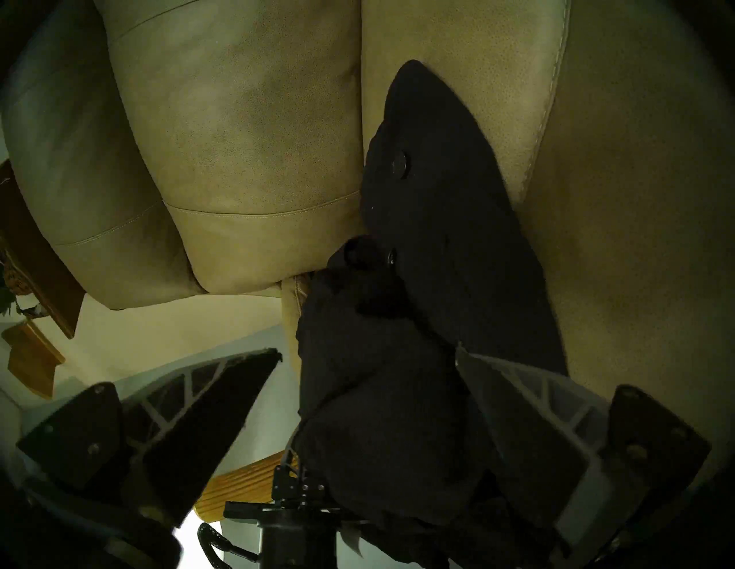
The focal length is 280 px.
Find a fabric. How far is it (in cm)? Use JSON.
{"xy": [241, 93], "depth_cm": 30.5}
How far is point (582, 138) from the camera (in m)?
0.117
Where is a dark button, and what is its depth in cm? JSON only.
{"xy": [402, 159], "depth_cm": 22.0}
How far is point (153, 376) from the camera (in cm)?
132.7
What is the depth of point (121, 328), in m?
1.125
